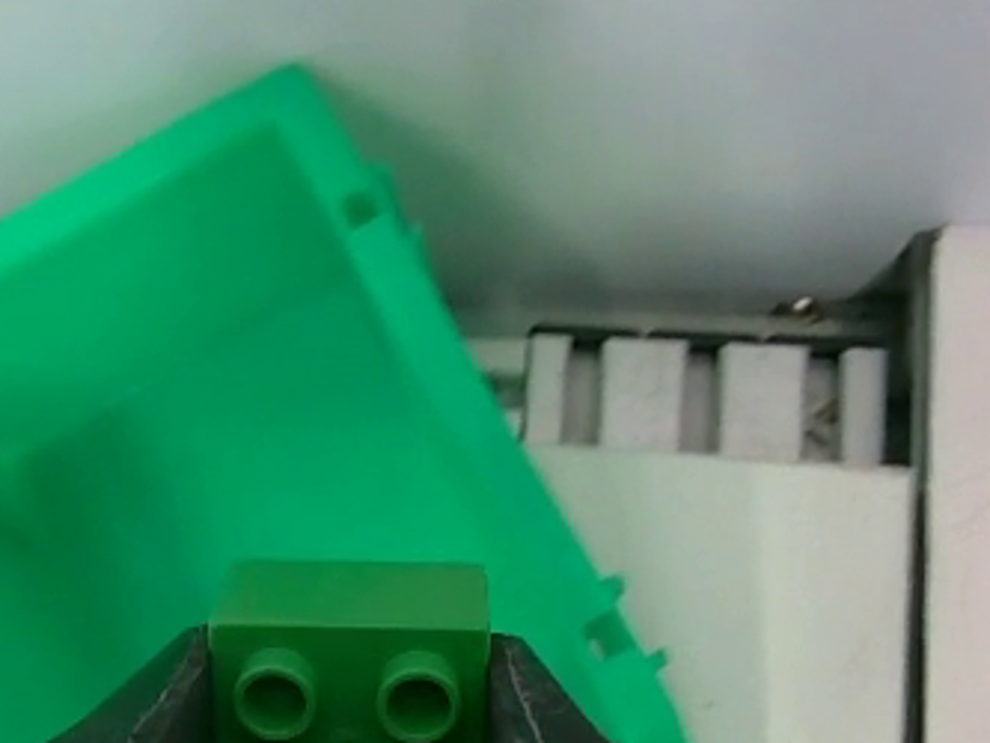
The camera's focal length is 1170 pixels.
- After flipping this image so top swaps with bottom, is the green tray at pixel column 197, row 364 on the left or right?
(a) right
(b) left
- (b) left
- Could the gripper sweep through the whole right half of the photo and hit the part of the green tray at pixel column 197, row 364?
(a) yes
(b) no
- (b) no
